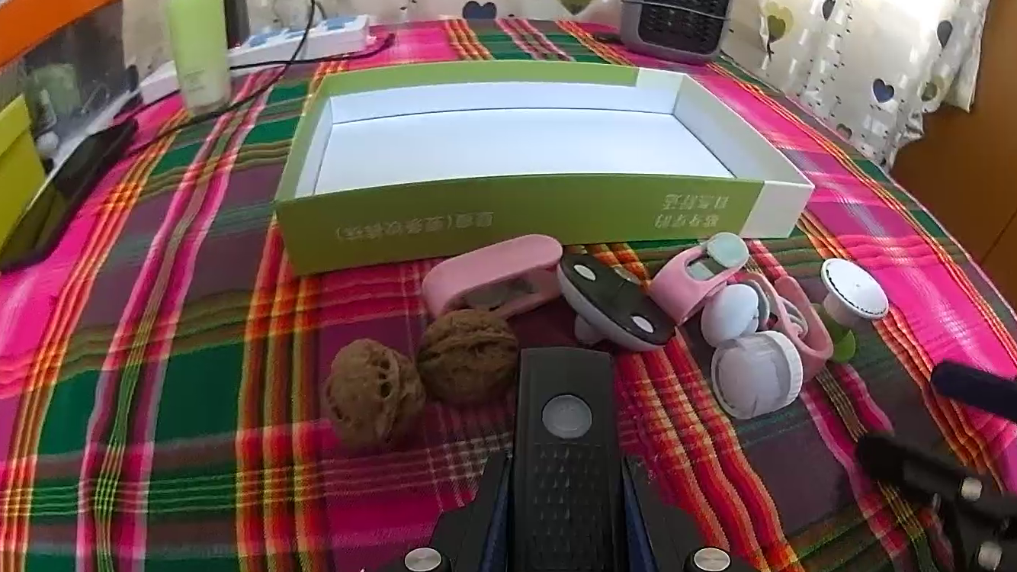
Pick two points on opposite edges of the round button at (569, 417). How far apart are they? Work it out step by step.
True span ~ 1.3 cm
Edge pixels: (544, 405), (589, 428)
Span in the image = sqrt((589 - 544)**2 + (428 - 405)**2) = 51 px
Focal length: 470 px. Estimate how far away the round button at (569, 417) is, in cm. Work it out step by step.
Depth = focal length * true span / span in the image = 470 * 1.3 / 51 = 12.0 cm
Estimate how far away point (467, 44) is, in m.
0.378
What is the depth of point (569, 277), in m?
0.148
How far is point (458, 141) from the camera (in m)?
0.238
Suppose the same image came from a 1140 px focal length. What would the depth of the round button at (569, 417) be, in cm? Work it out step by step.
Depth = focal length * true span / span in the image = 1140 * 1.3 / 51 = 29.1 cm
